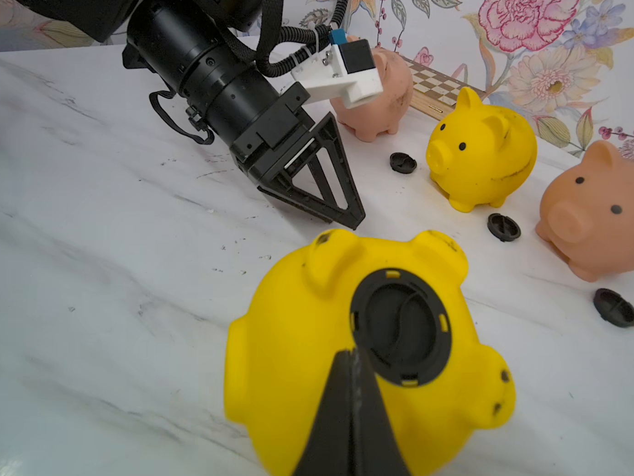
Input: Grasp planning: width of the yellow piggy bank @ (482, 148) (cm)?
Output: Roughly 10.5 cm.
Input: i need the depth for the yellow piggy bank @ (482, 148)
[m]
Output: The depth is 0.301 m.
